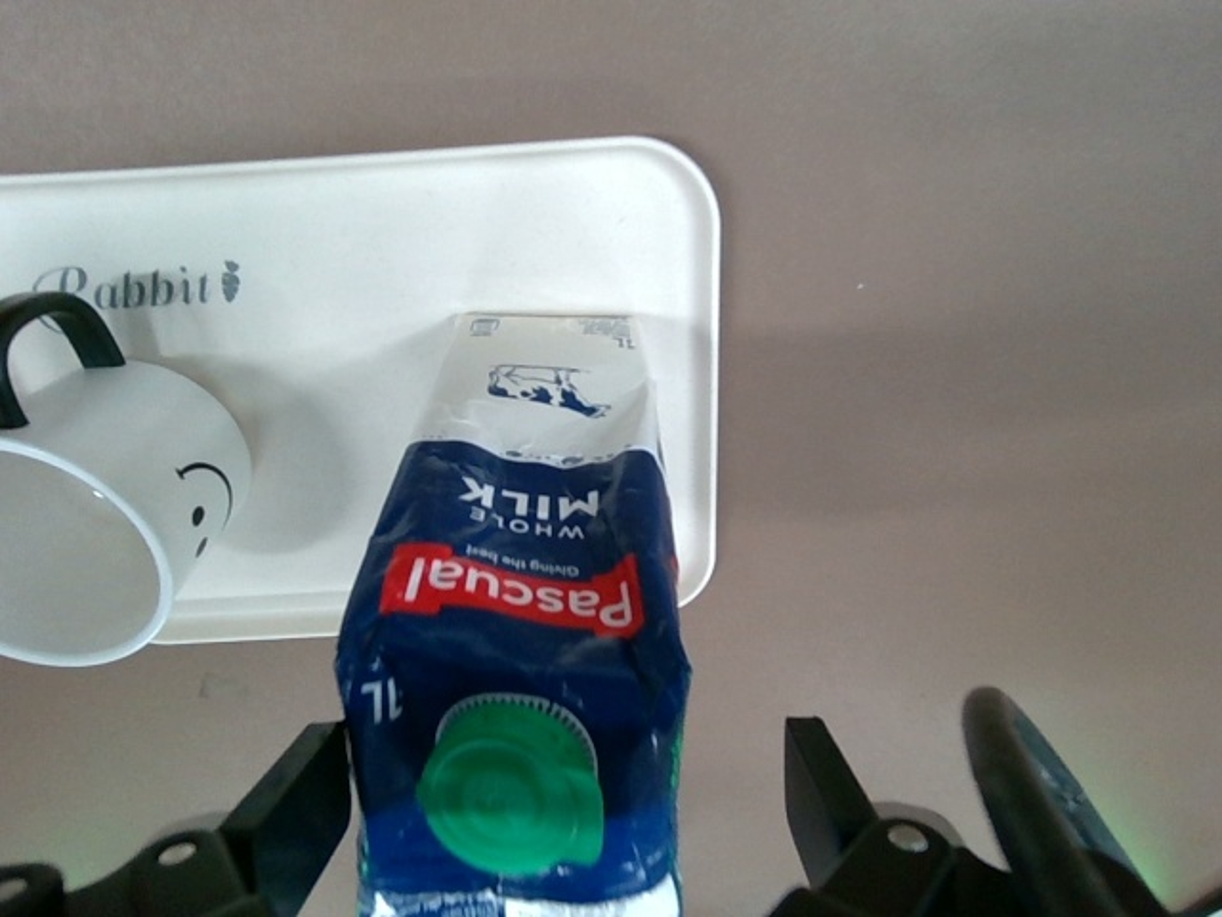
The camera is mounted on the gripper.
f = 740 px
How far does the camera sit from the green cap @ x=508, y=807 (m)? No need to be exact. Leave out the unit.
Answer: 0.12
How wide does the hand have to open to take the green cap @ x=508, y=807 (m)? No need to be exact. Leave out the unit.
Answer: 0.03
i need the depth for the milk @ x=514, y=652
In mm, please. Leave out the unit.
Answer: 131
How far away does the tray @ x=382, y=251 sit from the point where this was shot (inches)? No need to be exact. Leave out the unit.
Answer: 11
